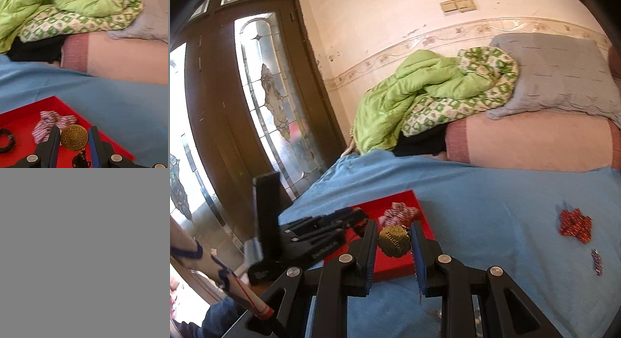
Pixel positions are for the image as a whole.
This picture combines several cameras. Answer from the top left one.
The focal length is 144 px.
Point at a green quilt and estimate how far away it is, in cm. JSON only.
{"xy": [38, 7], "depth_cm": 55.2}
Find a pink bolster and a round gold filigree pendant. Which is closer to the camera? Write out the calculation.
Pink bolster: at (134, 59), depth: about 57.5 cm
Round gold filigree pendant: at (74, 137), depth: about 11.6 cm
Compare the depths: 11.6 < 57.5
Answer: round gold filigree pendant
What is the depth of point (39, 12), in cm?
54.9
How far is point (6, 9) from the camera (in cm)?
47.4
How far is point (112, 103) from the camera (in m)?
0.42
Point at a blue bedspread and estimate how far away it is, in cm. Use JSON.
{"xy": [134, 105], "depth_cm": 42.0}
